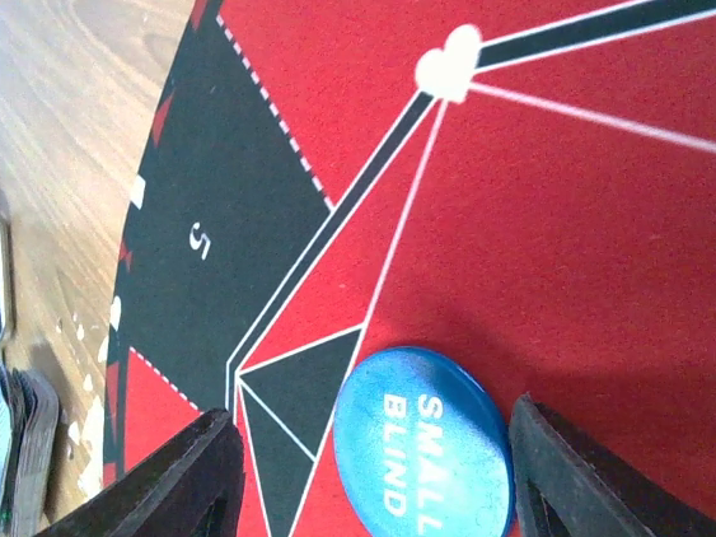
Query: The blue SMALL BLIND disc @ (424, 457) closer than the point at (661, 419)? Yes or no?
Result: no
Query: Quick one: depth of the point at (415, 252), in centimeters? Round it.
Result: 11 cm
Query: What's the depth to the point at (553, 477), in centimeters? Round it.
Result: 8 cm
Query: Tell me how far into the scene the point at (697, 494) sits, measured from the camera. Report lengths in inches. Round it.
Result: 3 in
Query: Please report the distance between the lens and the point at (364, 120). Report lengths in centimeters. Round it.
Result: 12 cm
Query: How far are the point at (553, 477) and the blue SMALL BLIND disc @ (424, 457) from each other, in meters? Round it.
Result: 0.03 m
